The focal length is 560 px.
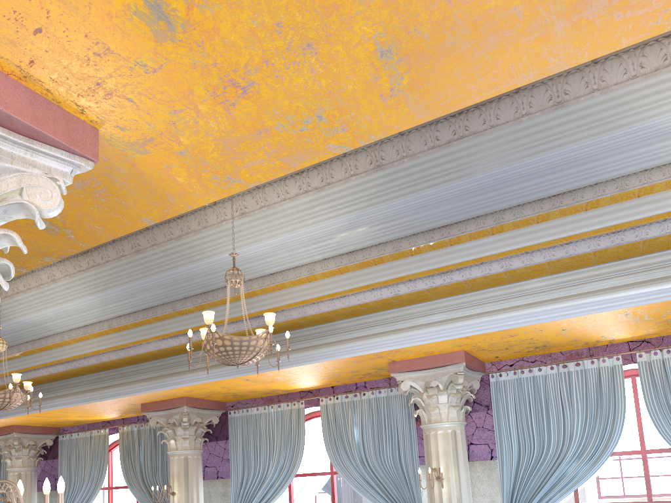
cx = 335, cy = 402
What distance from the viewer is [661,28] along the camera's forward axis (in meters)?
2.02

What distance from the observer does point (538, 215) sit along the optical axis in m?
5.41

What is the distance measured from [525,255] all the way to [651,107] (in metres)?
1.62

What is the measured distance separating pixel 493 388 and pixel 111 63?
6.67 metres

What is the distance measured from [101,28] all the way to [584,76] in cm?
417

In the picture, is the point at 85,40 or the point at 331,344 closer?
the point at 85,40

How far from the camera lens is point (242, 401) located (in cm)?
1017

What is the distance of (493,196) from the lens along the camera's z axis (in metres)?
5.52

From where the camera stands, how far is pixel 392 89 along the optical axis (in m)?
2.26

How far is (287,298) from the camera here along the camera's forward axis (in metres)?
6.94

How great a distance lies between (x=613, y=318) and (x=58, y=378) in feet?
29.1

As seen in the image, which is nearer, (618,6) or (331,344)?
(618,6)

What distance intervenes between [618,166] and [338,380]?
15.9 ft

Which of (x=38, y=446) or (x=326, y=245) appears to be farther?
(x=38, y=446)

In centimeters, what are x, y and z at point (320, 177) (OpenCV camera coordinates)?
(-16, -234, 582)

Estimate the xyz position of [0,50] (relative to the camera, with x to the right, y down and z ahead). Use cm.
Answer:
(-116, -122, 194)

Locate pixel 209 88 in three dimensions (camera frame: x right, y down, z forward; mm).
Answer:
(-492, -1224, 2190)

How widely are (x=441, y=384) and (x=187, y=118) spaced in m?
5.57

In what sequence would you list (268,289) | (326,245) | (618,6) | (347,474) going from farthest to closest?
(347,474) → (268,289) → (326,245) → (618,6)

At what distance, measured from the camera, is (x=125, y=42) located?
6.36ft

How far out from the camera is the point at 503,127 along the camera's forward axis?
499 cm

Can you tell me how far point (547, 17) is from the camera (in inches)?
76.5

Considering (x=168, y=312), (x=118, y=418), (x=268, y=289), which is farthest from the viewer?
(x=118, y=418)
